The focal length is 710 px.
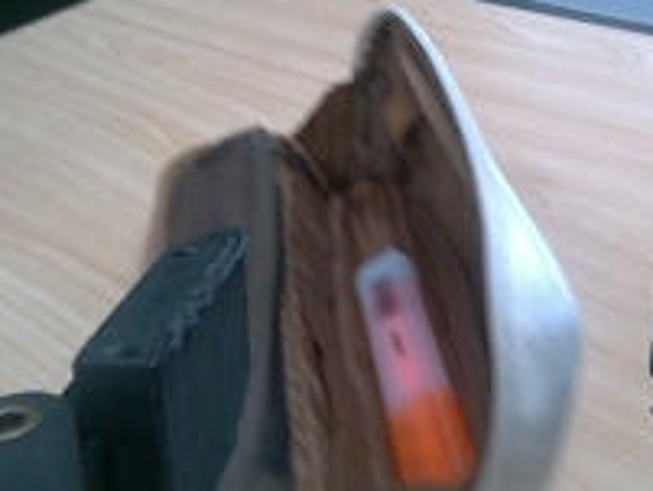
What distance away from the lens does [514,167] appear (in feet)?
1.207

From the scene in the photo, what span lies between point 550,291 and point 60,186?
324 millimetres

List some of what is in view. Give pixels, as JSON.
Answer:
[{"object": "pencil case", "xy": [388, 336]}, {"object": "marker", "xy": [414, 372]}]

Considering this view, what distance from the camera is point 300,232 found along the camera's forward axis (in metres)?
0.276

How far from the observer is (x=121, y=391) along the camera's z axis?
0.229ft

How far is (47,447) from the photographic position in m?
0.063

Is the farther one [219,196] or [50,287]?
[50,287]

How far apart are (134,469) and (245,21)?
1.768ft

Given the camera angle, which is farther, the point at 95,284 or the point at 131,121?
the point at 131,121

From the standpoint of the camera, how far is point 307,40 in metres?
0.527

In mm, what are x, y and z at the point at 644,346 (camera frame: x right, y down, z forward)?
(124, 39, 265)

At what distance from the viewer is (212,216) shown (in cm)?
27.9

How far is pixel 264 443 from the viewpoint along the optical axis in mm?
191

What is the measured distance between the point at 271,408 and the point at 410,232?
12.2cm

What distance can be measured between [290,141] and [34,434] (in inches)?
10.64

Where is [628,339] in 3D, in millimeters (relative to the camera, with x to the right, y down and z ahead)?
(119, 37, 269)

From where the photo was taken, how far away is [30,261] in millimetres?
357
